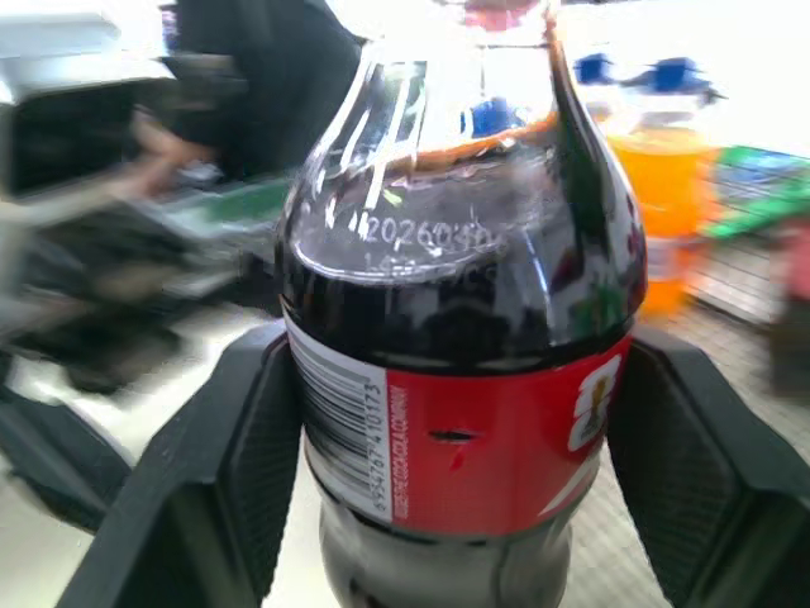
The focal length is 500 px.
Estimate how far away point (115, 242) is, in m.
0.145
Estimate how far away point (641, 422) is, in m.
0.076
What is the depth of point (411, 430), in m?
0.065
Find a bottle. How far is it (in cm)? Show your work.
Position in the image: (439, 455)
Opposite edges: (281, 303), (639, 303)
Apparent size = 639 - 281 = 358 px
Actual size ≈ 4.9 cm
Distance = focal length · actual size / apparent size = 500 · 4.9 / 358 = 6.8 cm
